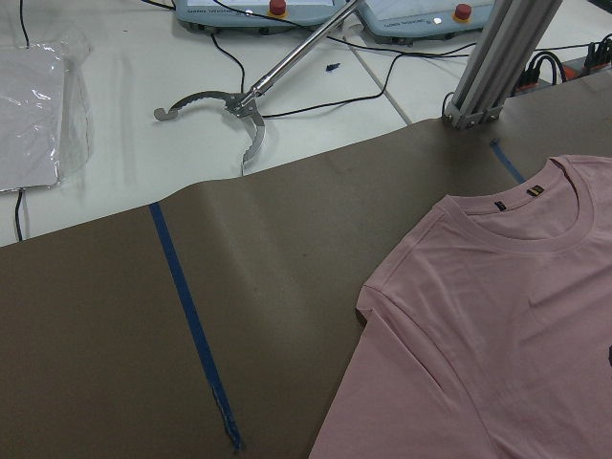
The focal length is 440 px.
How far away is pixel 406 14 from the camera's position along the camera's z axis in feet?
2.68

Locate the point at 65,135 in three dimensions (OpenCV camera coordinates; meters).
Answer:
(-0.343, -0.138, 0.633)

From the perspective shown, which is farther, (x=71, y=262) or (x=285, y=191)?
(x=285, y=191)

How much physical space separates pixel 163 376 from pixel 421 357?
0.730ft

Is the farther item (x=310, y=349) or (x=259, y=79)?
(x=259, y=79)

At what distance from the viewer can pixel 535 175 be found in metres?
0.52

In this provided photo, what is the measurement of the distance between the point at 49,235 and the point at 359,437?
0.34 m

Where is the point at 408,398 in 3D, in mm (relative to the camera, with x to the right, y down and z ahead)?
(86, 140, 375)

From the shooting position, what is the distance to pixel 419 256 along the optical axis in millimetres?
450

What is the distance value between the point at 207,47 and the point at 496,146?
508 millimetres

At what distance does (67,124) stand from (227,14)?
12.78 inches

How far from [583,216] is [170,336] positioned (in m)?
0.46

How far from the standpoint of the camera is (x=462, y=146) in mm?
537

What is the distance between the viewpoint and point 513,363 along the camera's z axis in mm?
398

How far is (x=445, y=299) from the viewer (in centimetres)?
42.7

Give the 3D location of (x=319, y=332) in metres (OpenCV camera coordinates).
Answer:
(0.012, 0.090, 0.401)

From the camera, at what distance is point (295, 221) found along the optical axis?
0.46 meters

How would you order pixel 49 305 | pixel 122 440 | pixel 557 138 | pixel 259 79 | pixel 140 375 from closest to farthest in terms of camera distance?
1. pixel 122 440
2. pixel 140 375
3. pixel 49 305
4. pixel 557 138
5. pixel 259 79

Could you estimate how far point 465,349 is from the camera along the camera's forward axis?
40.2cm

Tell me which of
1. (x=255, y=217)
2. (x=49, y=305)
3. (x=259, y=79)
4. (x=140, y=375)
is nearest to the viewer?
(x=140, y=375)

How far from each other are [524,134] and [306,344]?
0.39 meters

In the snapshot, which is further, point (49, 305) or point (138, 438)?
point (49, 305)

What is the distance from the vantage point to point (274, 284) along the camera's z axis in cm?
42.2
